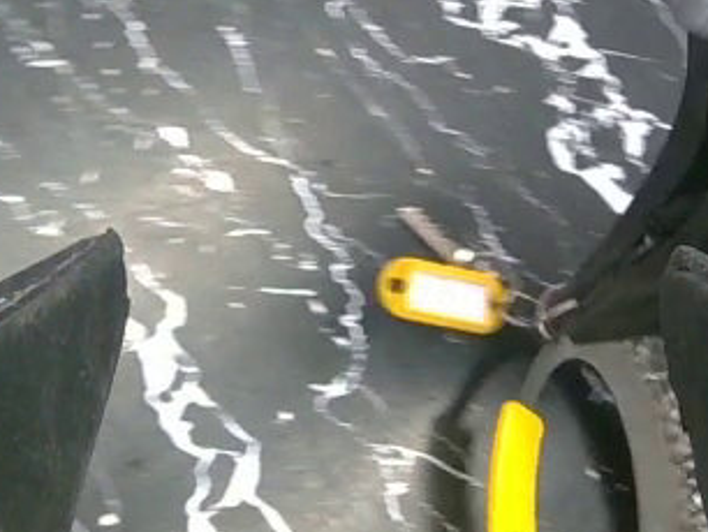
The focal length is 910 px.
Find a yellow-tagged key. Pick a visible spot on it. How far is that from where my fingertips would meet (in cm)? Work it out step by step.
Where the fingertips would meet: pixel (381, 263), depth: about 14.9 cm
Yellow-tagged key: pixel (426, 292), depth: about 32.5 cm
Ahead = object depth - fingertip depth = 32.5 - 14.9 = 17.6 cm
Right of the fingertips: about 1.4 cm
Down from the fingertips: about 3.3 cm
Distance = sqrt(ahead^2 + right^2 + down^2) = sqrt(17.6^2 + 1.4^2 + 3.3^2) = 18.0 cm
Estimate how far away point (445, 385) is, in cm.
32.1
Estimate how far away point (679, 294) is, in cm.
13.9
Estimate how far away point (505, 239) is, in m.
0.352
